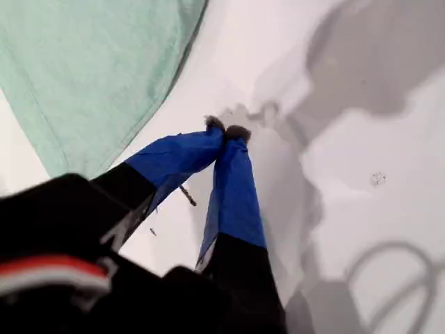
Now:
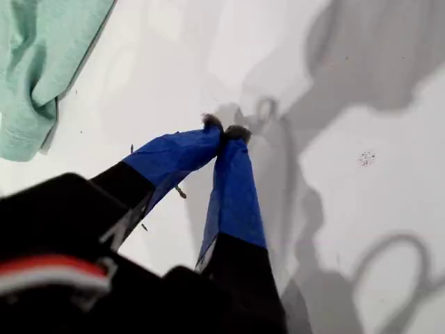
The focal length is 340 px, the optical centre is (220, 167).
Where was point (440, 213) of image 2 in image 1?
out of view
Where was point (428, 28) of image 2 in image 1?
out of view
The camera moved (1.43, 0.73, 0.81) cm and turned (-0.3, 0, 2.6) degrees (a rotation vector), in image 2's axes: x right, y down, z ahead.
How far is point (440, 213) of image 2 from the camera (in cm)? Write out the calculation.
Same point in image 1: out of view, so can't triangulate
Depth: about 15.9 cm
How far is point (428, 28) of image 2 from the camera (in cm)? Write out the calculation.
Same point in image 1: out of view, so can't triangulate
Depth: about 14.8 cm
